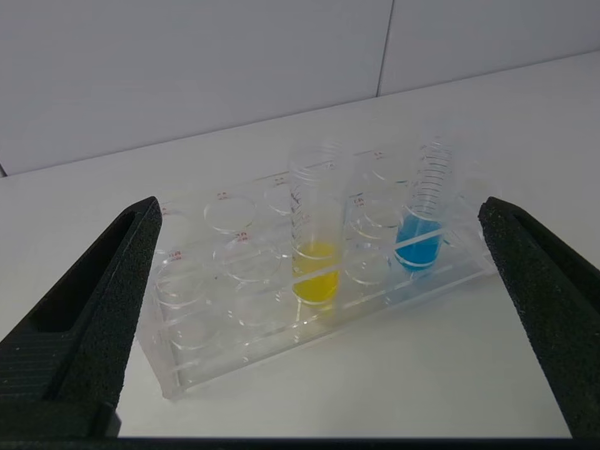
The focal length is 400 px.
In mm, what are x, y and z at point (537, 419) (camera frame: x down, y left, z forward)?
(109, -133, 229)

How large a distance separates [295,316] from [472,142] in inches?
11.03

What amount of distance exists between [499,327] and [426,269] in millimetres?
62

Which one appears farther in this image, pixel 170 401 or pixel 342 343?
pixel 342 343

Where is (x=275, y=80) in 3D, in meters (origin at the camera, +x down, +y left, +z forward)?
(-0.147, 0.025, 0.408)

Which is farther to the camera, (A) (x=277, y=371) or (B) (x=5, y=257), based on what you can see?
(B) (x=5, y=257)

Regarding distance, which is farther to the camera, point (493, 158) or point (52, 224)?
point (493, 158)

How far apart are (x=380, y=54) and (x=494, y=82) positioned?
17.5 centimetres

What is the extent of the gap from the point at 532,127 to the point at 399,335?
12.48 inches

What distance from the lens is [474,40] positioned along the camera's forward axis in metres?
0.483

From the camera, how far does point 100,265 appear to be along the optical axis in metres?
0.089

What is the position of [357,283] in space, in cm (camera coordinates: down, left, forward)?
(4.0, -3.9, 27.9)

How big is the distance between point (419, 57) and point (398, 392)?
0.377 metres

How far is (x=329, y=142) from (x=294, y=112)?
0.063m

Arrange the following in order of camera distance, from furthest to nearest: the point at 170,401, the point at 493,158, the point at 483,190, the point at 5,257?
the point at 493,158, the point at 483,190, the point at 5,257, the point at 170,401

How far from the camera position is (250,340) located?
25.2 centimetres

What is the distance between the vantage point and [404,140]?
1.367 ft

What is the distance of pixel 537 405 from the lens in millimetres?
235

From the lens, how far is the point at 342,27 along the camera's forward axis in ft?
1.313

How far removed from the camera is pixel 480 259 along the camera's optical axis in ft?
1.009

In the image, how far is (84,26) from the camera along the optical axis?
1.007ft

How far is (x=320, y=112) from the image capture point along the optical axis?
17.70 inches

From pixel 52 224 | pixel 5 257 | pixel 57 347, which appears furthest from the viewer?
pixel 52 224
